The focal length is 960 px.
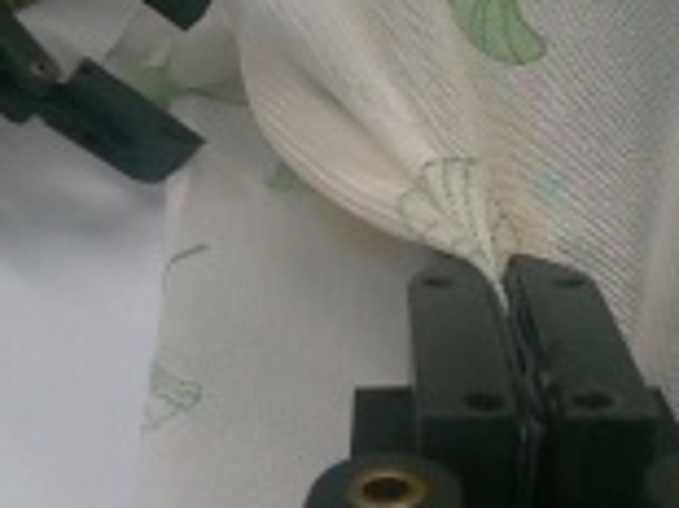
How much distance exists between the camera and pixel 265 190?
0.282 m

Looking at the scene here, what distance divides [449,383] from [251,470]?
145 mm

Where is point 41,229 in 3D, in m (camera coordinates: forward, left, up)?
(0.284, 0.086, 0.007)

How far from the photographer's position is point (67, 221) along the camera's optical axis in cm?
28.7

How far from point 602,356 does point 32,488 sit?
0.567 feet

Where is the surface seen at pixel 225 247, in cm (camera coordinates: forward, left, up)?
(27.0, 3.1, 0.2)

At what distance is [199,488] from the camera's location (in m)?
0.221

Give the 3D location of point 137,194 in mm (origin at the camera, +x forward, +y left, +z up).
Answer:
(294, 60, 18)

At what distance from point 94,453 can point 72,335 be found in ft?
0.125

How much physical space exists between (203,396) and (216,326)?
0.021 metres

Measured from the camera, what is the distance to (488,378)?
85 mm

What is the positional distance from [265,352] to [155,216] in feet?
0.219

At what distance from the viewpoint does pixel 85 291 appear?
267 mm

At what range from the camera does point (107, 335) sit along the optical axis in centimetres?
25.6

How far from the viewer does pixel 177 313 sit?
0.257 m

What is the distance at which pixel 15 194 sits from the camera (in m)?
0.295

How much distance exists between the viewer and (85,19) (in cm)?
35.7
